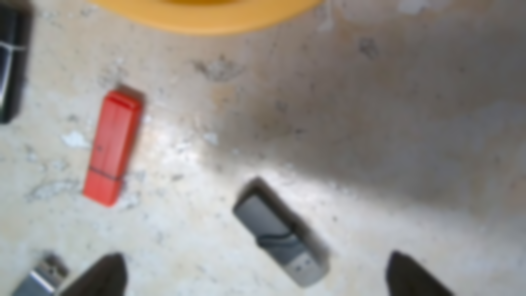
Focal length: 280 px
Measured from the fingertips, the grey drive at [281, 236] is 4 cm away.
